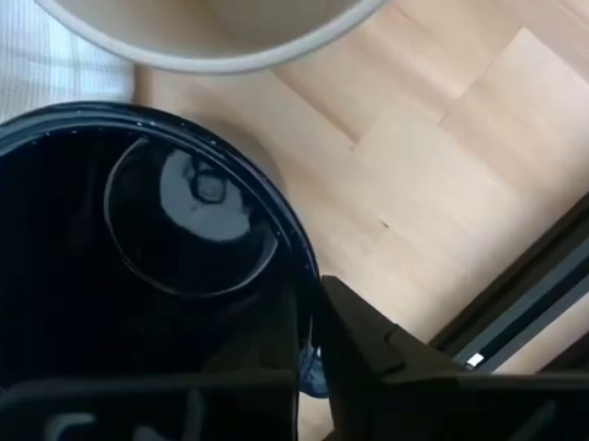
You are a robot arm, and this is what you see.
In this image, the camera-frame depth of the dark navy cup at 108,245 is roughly 14.6 centimetres.
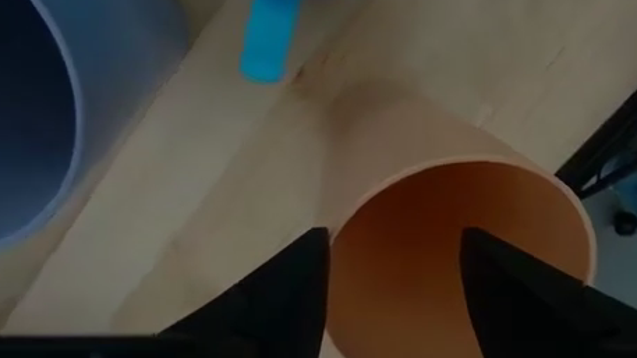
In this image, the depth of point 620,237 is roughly 131.8 centimetres.
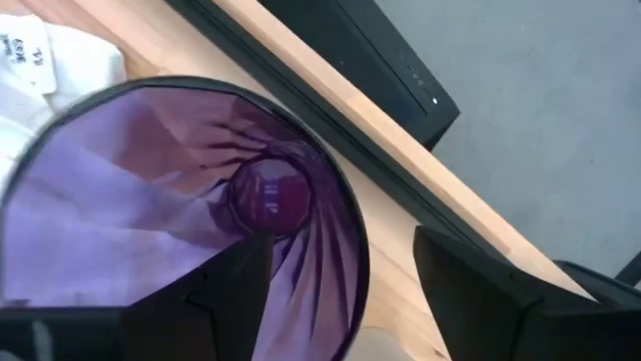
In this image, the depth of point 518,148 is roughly 108.2 centimetres.
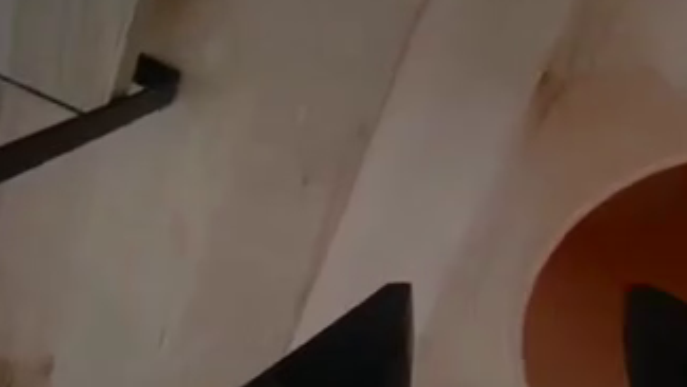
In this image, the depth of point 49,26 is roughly 22.4 centimetres.
